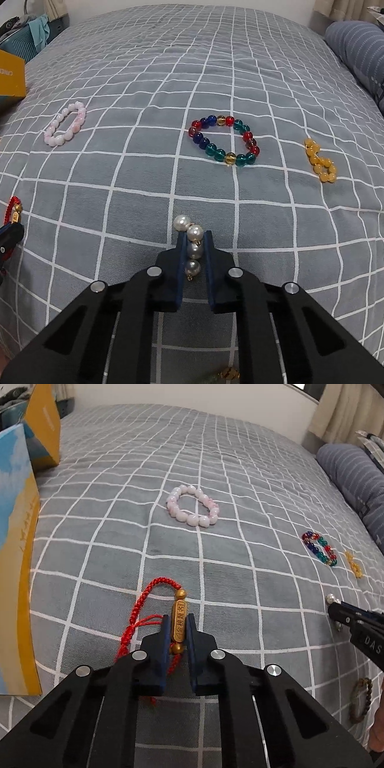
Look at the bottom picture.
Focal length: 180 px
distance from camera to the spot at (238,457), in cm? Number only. 41.1
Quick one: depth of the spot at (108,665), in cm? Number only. 9.8
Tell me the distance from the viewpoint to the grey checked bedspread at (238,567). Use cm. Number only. 16.1
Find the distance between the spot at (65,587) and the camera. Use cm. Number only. 11.6
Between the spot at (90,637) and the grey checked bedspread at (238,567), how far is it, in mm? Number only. 134
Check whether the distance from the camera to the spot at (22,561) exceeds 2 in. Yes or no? yes
